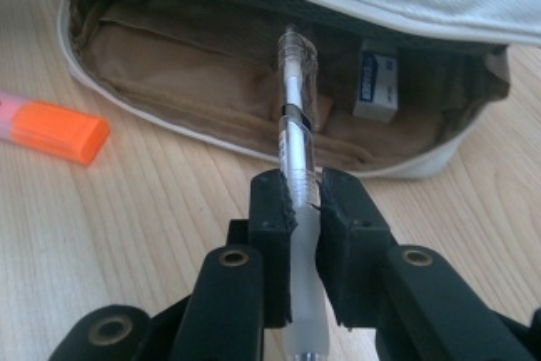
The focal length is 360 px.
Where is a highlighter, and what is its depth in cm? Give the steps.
Location: (37, 124)
Edges: (1, 137), (14, 96)
Size in the image = sqrt((14 - 1)^2 + (137 - 96)^2) = 43 px
Actual size: about 2.2 cm
Distance = focal length * actual size / size in the image = 360 * 2.2 / 43 = 18.4 cm
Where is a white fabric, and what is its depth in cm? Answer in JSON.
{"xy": [500, 10], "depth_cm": 10.6}
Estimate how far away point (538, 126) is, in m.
0.174
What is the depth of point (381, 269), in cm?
7.1
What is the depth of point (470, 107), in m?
0.163
